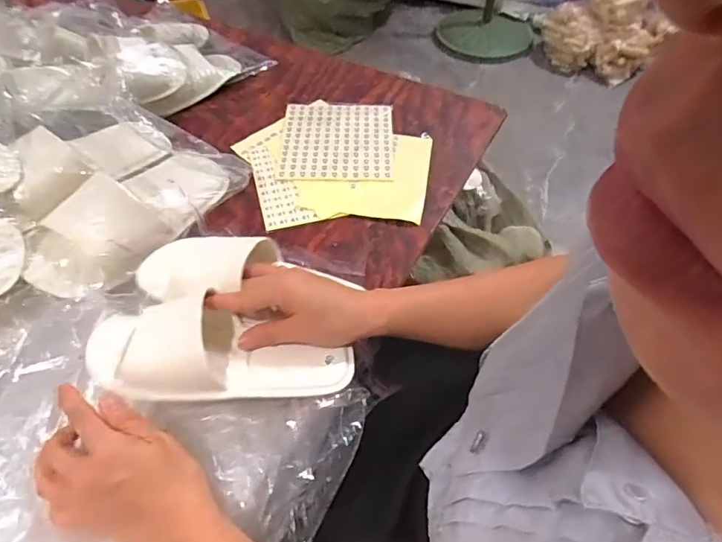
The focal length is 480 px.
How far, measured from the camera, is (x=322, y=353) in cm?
43.4

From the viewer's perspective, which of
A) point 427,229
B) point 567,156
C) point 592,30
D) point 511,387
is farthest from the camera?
point 592,30

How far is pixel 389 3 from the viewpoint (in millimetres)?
2197

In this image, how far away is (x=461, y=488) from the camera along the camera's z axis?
30.3 centimetres

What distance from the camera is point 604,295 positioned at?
0.652 ft

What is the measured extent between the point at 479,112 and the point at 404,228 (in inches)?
10.22

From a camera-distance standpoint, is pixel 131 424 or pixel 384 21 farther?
pixel 384 21

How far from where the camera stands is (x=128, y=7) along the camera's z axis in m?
0.836

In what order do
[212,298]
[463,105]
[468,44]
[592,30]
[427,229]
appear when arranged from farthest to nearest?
[468,44], [592,30], [463,105], [427,229], [212,298]

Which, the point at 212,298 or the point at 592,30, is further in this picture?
the point at 592,30

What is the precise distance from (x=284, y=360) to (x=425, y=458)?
0.486 feet

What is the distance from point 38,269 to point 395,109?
516 mm

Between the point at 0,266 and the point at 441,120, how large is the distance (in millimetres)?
578

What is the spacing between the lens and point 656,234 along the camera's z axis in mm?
76

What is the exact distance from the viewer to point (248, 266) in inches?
18.04

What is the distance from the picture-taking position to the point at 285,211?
598 mm

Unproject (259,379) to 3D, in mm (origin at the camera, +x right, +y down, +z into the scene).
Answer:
(-88, 94, 413)

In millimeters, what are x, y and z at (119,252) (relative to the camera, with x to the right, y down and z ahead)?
(-245, -19, 475)

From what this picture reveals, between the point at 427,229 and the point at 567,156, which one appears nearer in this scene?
the point at 427,229

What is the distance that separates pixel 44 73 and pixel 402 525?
69.2cm

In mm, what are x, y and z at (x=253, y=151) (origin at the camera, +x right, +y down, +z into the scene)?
(-151, -168, 667)

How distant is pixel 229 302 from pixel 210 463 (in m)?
0.136

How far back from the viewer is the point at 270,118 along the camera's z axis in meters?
0.719
